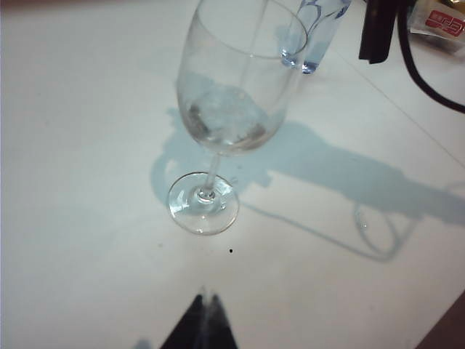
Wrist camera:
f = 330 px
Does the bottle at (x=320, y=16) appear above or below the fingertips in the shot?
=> above
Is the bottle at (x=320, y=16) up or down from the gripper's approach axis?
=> up
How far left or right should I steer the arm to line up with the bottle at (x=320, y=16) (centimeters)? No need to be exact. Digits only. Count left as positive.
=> -11
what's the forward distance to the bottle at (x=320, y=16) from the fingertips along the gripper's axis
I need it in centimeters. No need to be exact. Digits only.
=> 43
